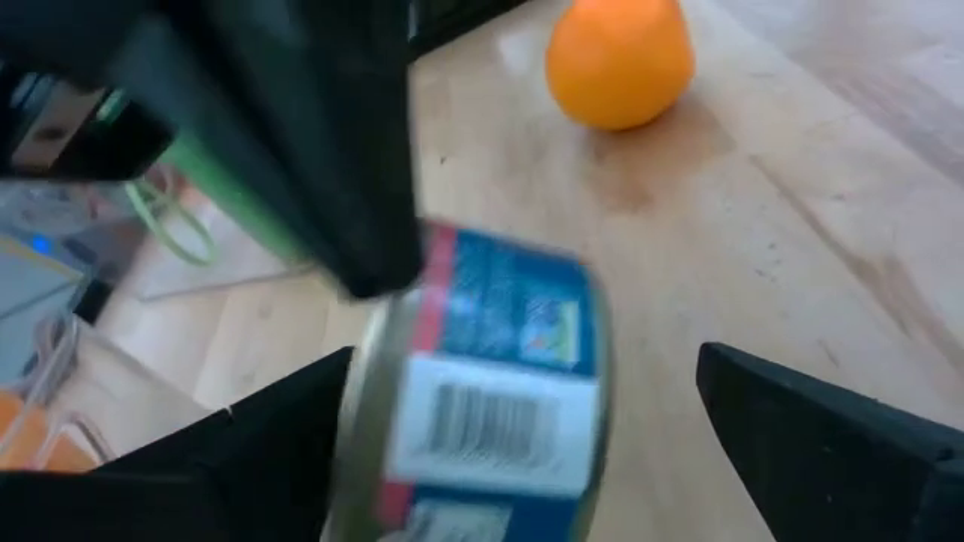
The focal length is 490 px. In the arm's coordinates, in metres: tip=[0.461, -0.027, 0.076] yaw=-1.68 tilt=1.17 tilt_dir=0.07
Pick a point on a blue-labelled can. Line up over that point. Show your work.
Blue-labelled can: pixel (497, 383)
Going straight down, the gripper lands at: (530, 361)
Offset right in the image ~ 0.002 m
Offset up in the image ~ -0.020 m
Image right, in the arm's axes = (cos(yaw), sin(yaw)) = (cos(-1.68), sin(-1.68)) = (-0.109, -0.994)
Image up, in the arm's axes = (-sin(yaw), cos(yaw)) = (0.994, -0.109)
Move = offset right * image right + offset up * image up = 0.002 * (-0.109, -0.994) + (-0.020) * (0.994, -0.109) = (-0.020, 0.000) m
Target = tip + move = (0.461, -0.027) + (-0.020, 0.000) = (0.441, -0.027) m
Distance to move = sqrt((-0.020)**2 + 0.000**2) = 0.02000 m
Lined up before the move (within 0.02 m)? 0.02000 >= 0.02, so no
